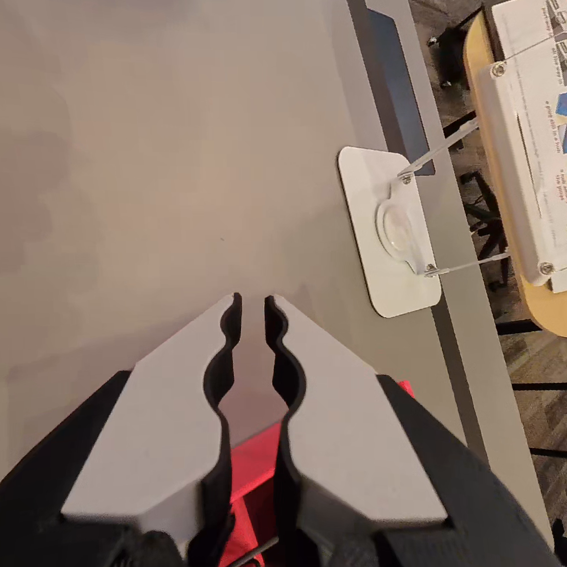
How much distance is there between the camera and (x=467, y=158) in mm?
2465

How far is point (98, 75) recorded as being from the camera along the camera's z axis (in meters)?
0.341

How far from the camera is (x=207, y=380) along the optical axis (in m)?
0.089

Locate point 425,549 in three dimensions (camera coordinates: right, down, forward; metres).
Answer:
(0.022, 0.041, 0.056)

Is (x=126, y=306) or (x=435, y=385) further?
(x=435, y=385)

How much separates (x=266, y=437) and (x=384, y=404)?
266 mm

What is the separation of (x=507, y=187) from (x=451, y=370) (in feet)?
0.937

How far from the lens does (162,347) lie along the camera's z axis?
0.100m

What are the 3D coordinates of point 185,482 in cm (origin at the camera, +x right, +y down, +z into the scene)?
(-1.7, 3.6, 6.3)

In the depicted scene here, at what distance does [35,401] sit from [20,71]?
245 millimetres

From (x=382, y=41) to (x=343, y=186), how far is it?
0.963 ft

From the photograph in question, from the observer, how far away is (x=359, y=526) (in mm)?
59

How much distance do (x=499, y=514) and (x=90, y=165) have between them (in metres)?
0.343

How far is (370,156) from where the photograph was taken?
0.567 m

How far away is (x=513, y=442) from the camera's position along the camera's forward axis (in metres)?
0.654

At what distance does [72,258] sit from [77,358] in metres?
0.077

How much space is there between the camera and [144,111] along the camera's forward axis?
1.184 feet

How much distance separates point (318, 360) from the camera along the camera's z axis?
0.099m

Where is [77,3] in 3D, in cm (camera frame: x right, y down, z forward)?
(-17.4, -22.8, 34.6)
